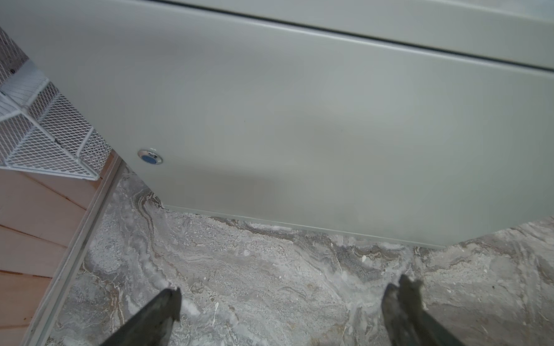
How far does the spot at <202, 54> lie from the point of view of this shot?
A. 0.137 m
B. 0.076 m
A
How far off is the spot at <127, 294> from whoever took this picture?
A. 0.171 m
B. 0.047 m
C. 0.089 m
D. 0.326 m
D
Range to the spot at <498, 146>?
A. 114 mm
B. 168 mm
B
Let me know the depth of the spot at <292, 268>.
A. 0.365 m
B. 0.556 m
A
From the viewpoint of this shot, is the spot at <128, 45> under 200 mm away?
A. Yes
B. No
A
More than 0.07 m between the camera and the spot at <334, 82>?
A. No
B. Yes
B
